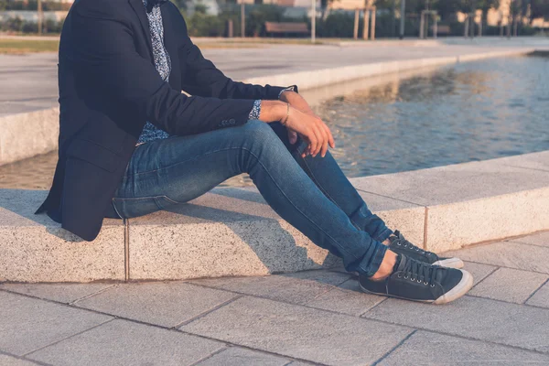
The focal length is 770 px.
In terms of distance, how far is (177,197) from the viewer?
12.2 feet

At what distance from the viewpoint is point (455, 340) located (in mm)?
3211

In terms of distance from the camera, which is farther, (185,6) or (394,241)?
(185,6)

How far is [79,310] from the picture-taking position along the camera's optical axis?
138 inches

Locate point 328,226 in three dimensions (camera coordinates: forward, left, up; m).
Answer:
(3.54, -0.25, -0.20)

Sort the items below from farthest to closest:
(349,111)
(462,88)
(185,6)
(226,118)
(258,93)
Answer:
(185,6), (462,88), (349,111), (258,93), (226,118)

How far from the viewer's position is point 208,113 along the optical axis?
3533 millimetres

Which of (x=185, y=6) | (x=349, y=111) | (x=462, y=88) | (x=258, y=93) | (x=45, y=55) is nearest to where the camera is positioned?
(x=258, y=93)

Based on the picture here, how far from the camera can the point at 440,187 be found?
4867 millimetres

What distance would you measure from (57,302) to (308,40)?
120ft

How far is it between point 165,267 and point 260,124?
0.95 m

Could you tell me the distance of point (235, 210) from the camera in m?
4.19

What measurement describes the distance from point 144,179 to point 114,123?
1.02 feet

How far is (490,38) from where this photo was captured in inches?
2135

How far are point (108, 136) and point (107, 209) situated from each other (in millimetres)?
353

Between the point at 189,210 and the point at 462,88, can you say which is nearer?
the point at 189,210

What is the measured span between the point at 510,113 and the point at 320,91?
3.90 m

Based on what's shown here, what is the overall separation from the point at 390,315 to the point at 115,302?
50.4 inches

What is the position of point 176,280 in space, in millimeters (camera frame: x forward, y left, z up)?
(3984, 507, -503)

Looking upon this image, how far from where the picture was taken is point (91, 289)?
3.81 m

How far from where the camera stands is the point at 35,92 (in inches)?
387

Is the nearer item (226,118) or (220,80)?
(226,118)

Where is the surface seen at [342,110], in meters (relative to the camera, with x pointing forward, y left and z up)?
(11.73, -1.04, 1.11)
